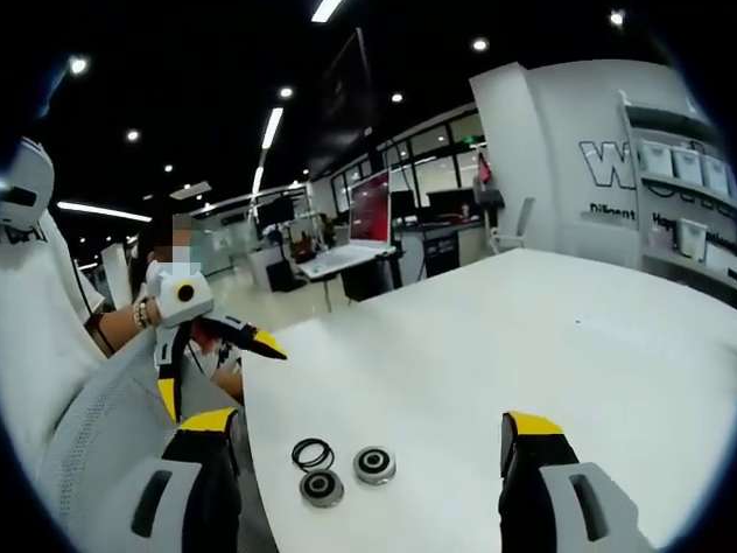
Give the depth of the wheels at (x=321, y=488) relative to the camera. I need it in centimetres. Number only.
16.3

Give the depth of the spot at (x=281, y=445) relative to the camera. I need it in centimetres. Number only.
23.7

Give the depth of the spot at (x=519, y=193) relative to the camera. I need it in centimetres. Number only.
170.8

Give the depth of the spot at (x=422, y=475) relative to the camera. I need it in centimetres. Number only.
17.9

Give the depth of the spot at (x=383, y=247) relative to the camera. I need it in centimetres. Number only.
71.2

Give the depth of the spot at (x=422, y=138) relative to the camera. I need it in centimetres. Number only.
316.2

